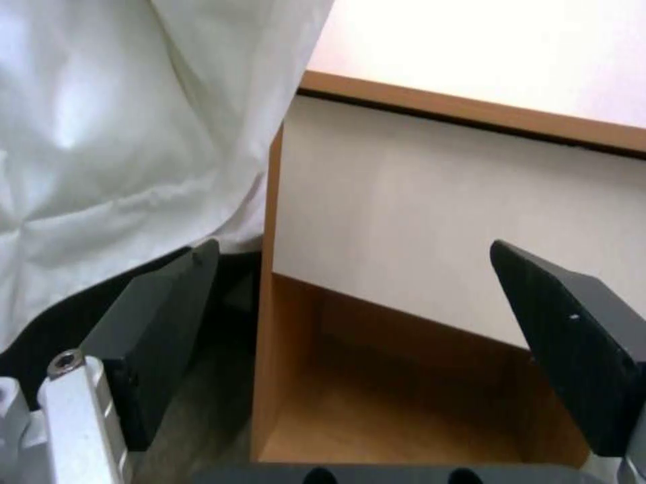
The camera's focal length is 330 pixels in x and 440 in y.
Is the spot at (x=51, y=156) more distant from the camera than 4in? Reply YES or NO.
YES
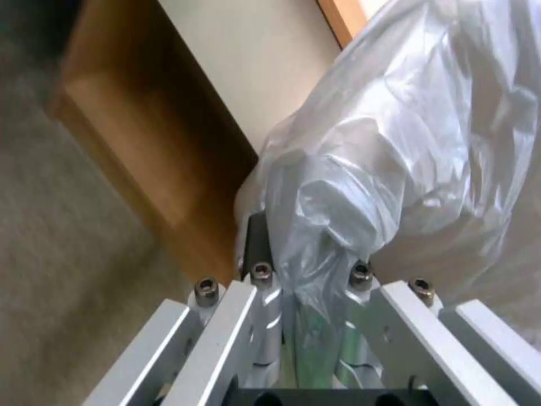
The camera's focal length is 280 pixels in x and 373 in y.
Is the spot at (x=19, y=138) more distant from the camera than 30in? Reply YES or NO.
NO
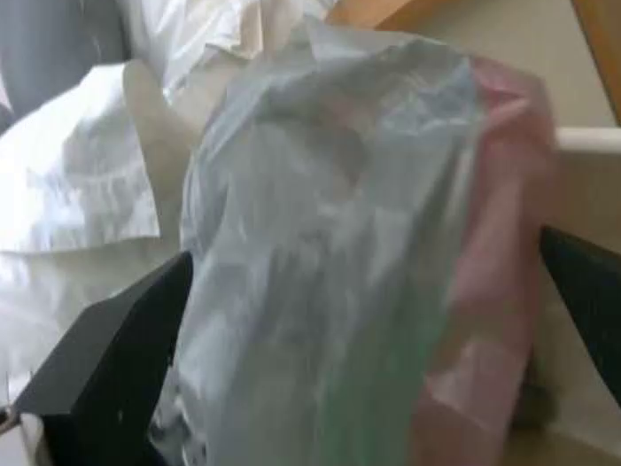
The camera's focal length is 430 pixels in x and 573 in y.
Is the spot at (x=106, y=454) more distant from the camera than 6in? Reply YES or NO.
NO
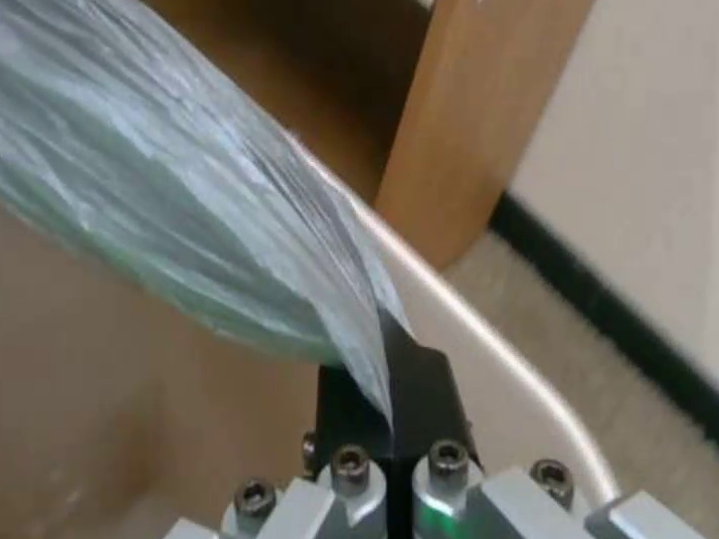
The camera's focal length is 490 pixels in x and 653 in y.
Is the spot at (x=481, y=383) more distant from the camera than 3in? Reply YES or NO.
YES
